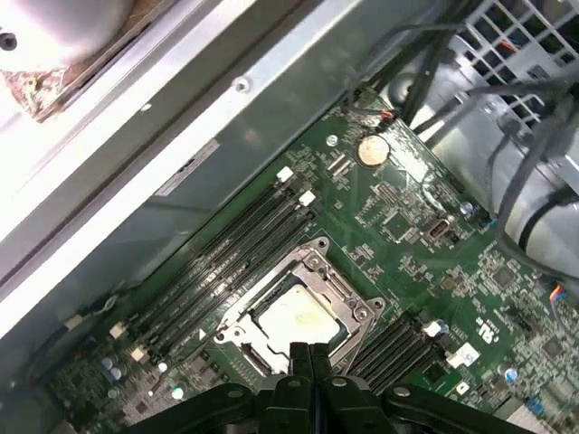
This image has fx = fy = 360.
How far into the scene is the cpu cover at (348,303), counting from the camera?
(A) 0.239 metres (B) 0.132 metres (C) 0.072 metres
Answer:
A
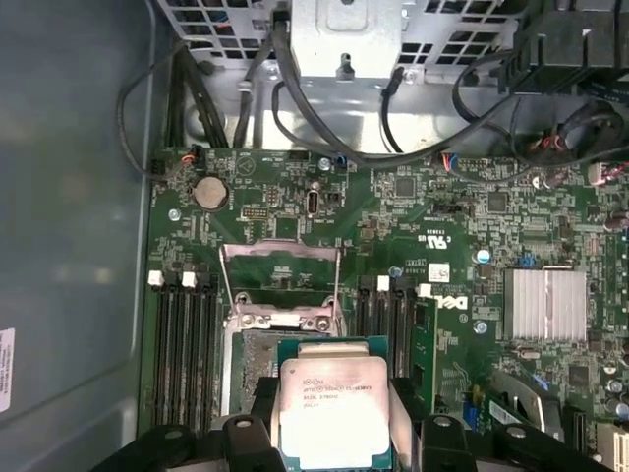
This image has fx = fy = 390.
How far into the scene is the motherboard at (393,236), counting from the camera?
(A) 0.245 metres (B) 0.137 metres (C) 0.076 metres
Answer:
A
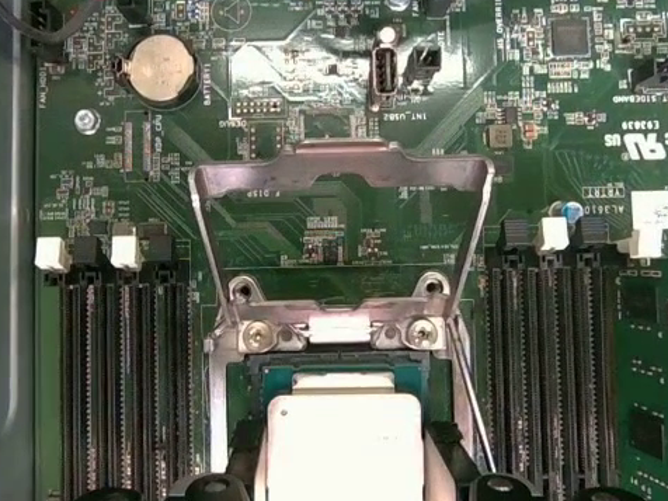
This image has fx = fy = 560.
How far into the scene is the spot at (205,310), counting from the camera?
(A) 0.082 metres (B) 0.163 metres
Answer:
B
